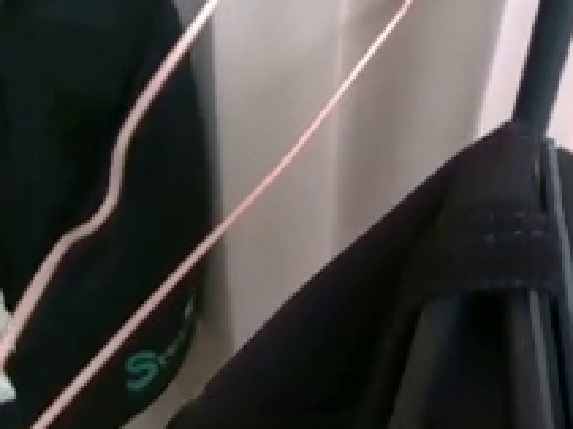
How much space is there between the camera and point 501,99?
2.025 ft

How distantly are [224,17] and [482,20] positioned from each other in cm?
17.7

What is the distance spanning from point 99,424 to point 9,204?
24.9 centimetres

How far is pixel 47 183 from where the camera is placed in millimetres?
600

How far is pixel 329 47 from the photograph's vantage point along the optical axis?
669mm

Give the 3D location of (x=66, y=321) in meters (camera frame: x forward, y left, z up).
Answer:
(0.660, 0.149, -0.075)

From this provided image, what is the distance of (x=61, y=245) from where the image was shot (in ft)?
2.02

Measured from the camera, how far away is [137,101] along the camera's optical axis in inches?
23.97

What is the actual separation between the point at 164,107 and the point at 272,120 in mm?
89

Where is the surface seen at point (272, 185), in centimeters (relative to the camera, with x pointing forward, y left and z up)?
(72.5, 0.8, 2.3)

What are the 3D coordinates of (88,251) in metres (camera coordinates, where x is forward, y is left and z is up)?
(0.643, 0.131, -0.025)

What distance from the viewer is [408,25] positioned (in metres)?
0.64

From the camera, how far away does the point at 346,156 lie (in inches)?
30.02

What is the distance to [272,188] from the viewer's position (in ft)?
2.39

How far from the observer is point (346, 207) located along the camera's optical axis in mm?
799
